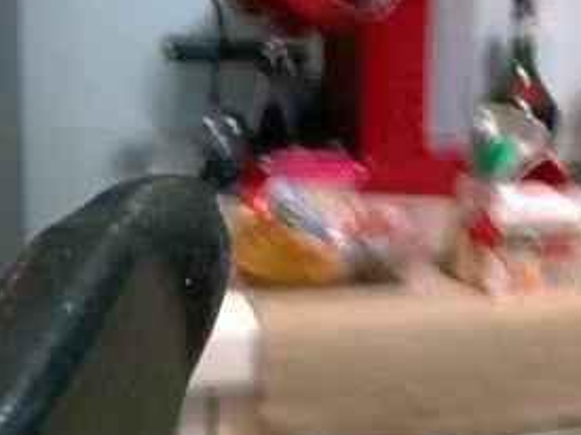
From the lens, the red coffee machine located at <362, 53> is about 33.4 inches away.
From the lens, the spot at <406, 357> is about 20.3 inches away.
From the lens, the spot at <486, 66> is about 42.6 inches away.
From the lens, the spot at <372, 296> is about 21.5 inches away.
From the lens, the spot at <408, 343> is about 20.2 inches away.
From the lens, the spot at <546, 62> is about 43.2 inches away.
